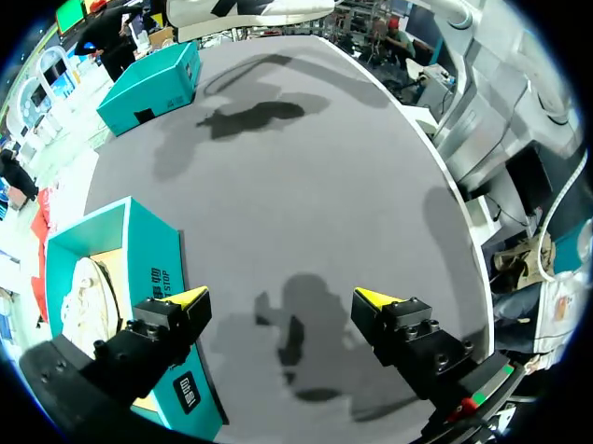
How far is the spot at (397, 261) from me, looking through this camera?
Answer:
31.2 centimetres
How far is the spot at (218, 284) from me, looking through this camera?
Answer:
28.4 centimetres
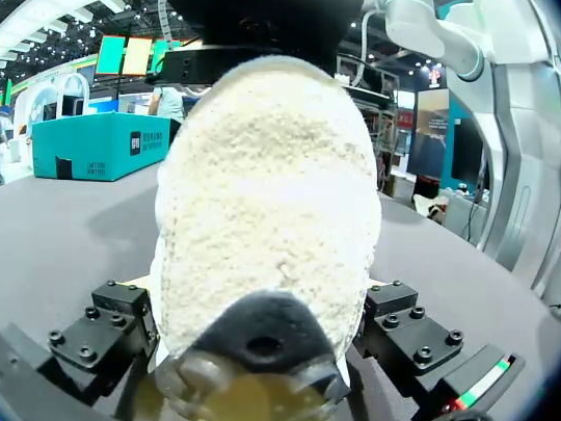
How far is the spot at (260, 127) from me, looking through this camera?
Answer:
5.4 centimetres
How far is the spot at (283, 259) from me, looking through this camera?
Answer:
5.1 centimetres
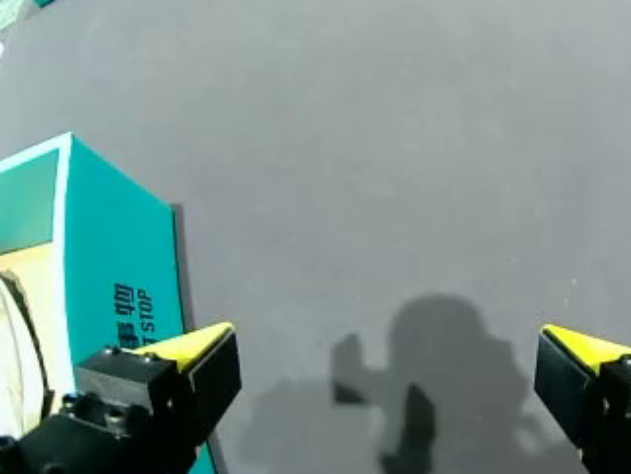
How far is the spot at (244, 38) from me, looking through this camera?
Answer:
38.6 centimetres
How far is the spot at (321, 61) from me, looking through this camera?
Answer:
36.2 centimetres
